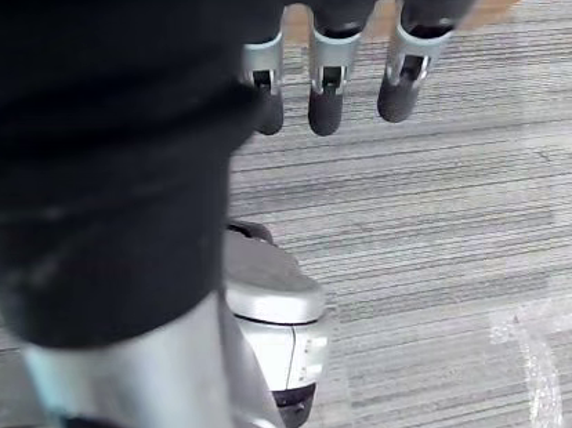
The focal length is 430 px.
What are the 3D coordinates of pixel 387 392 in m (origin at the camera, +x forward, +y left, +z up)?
(0.638, -0.141, -0.250)

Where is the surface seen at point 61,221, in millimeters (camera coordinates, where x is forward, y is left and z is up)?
(66, 35, -1)

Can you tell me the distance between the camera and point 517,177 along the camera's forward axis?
669mm

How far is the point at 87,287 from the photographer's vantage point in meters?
0.074

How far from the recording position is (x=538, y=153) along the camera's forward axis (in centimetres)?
67.7

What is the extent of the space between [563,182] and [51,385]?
2.502 ft

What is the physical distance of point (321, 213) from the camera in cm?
58.9

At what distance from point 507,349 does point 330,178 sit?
374 mm

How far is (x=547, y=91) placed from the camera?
679mm

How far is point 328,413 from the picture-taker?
2.032 ft

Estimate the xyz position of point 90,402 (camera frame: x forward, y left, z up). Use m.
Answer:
(0.089, 0.040, -0.038)

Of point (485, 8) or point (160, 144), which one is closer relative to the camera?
point (160, 144)

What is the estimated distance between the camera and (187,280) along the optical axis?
8.3 cm

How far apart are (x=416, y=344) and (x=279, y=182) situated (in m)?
0.306

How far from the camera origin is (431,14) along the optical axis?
11.3cm

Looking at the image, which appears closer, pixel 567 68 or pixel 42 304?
pixel 42 304

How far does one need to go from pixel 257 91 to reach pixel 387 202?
0.555 meters

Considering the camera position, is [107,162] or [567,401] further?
[567,401]

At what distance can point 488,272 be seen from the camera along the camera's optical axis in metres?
0.665

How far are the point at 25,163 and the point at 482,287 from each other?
693 millimetres

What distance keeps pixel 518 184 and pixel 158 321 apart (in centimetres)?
69.6
